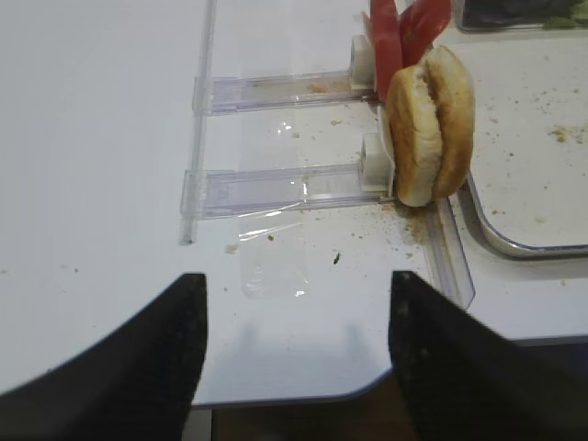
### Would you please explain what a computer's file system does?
A file system organizes how data is stored, named and found on a storage device.

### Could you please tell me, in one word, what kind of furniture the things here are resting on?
Table

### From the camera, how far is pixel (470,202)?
31.6 centimeters

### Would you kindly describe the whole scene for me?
A sliced bun stands on its edge against clear plastic rails on a white surface, with glossy red objects just behind it. A shallow metallic-looking tray sits on the right, and some crumbs are scattered about. Two dark, blurred gripper fingers reach in from the bottom of the view.

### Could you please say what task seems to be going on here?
The gripper appears to be handling food, perhaps getting ready to pick up a bun.

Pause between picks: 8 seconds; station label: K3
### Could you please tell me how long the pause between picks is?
The pause between picks is 8 seconds.

